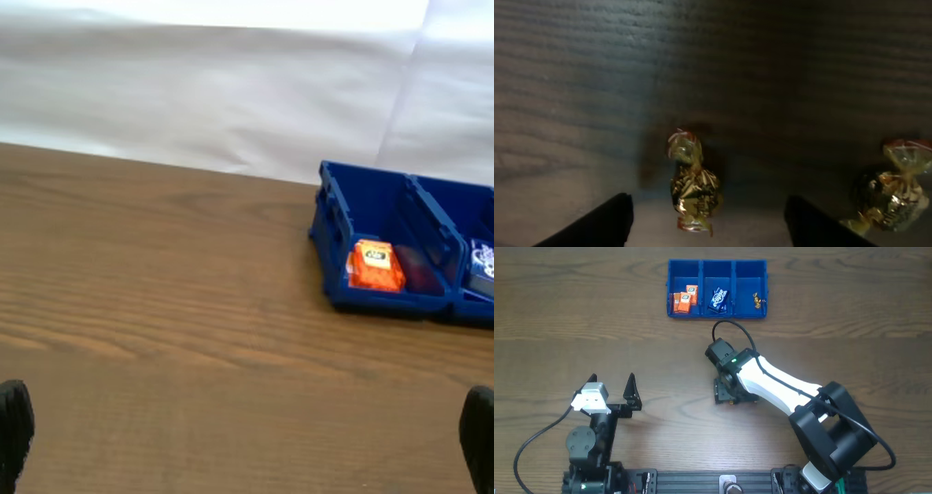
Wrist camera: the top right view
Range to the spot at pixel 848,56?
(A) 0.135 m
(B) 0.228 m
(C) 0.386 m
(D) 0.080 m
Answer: (D)
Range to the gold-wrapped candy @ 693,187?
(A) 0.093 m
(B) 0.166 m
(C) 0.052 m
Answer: (A)
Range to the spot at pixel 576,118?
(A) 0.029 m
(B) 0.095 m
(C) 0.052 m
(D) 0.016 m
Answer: (B)
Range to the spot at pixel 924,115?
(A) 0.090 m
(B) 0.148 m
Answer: (A)
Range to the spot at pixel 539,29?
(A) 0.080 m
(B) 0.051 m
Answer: (A)
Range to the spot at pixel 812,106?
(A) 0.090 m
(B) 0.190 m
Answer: (A)
